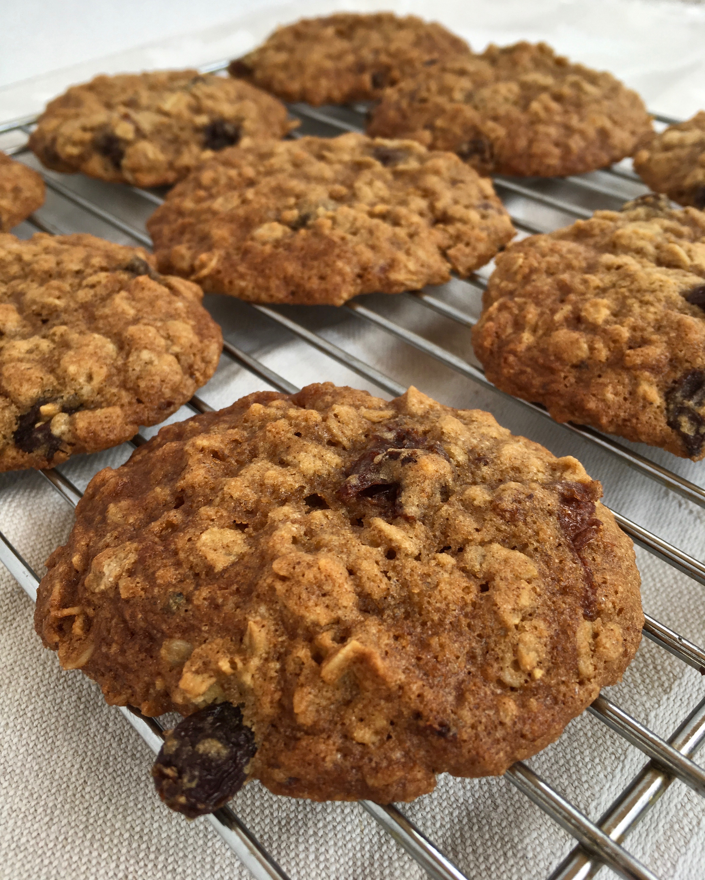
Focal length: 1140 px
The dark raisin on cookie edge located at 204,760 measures 1 cm across.
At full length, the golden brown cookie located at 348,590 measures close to 7 cm.
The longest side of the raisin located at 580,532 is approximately 2 cm.
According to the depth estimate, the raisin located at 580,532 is 14 cm from the camera.
